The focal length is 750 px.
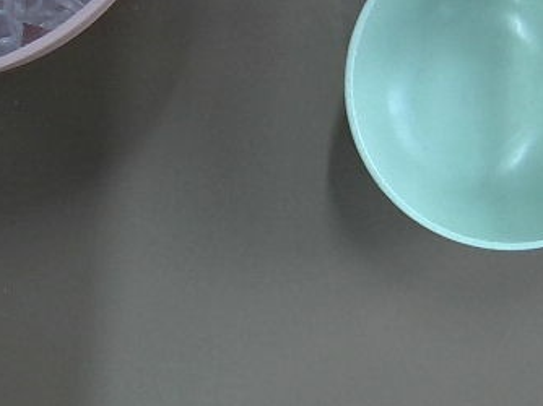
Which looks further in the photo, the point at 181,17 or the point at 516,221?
the point at 181,17

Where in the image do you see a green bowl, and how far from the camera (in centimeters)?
(511, 83), 35.7 centimeters

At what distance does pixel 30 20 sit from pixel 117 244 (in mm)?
111

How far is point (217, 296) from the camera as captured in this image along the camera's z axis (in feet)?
1.17

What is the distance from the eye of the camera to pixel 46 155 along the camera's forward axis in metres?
0.35

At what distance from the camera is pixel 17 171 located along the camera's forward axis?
34.9 centimetres

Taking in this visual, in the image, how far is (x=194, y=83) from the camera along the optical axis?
35.3 cm

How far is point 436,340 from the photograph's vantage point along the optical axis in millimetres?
364

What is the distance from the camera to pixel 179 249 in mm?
355

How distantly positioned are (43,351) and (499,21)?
264 millimetres

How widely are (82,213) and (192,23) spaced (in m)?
0.10

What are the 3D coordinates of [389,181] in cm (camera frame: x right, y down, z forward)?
(4.8, -0.9, 31.1)

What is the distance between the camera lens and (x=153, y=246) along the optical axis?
0.35 meters

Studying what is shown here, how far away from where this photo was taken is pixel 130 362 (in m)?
0.35

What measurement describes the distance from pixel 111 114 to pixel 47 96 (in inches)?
1.20

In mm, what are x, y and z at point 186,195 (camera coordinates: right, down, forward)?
(-40, -3, 354)

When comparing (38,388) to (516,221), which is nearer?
(516,221)
